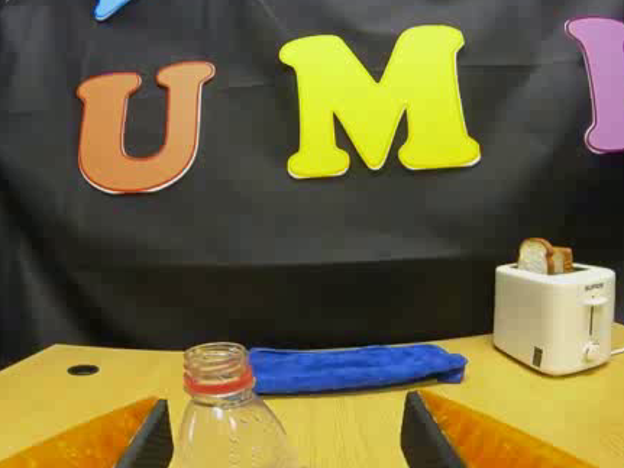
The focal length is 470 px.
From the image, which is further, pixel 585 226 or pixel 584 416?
pixel 585 226

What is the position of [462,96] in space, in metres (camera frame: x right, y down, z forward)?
(0.268, -0.273, 0.754)

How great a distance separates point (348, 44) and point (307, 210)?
13.97 inches

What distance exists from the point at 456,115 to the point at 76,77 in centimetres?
76.1

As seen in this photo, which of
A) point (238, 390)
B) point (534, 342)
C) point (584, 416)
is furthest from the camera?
point (534, 342)

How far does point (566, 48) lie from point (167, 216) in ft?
2.726

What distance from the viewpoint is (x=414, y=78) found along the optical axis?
761 mm

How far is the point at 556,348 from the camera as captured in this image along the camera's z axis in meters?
0.526

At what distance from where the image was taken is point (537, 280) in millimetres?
571

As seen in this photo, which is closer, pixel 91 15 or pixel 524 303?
pixel 524 303

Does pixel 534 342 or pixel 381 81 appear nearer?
pixel 534 342

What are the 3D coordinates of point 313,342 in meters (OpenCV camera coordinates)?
(0.003, 0.215, 0.786)

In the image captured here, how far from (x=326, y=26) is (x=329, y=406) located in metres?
0.721

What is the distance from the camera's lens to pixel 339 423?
48.7 cm

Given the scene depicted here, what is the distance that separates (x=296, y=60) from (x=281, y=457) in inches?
30.16

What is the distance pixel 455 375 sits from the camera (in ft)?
1.892

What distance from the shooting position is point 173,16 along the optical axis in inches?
32.45

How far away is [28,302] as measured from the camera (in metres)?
0.815

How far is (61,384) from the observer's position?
0.585 m

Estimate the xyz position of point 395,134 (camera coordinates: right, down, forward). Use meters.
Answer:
(0.145, -0.194, 0.769)

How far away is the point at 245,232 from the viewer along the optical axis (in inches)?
30.93

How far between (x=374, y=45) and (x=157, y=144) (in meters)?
0.451

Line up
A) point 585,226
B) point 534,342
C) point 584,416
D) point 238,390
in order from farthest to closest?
1. point 585,226
2. point 534,342
3. point 584,416
4. point 238,390
